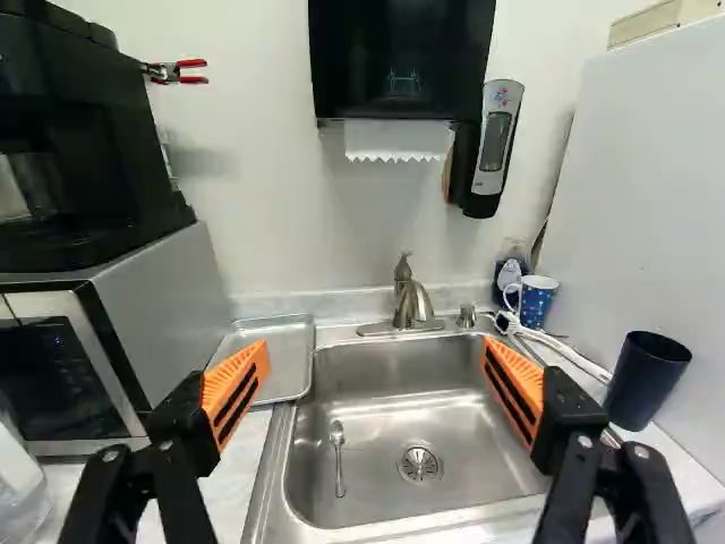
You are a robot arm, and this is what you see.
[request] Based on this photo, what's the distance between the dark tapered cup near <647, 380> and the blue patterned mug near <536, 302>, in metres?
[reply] About 0.308 m apart.
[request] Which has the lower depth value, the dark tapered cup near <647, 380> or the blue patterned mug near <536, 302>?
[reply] It's the dark tapered cup.
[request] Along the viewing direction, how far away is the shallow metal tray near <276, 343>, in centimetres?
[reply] Looks like 72.3 cm.
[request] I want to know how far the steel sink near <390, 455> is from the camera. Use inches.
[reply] Approximately 26.4 in.
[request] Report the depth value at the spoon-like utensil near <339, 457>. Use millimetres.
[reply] I'd say 655 mm.
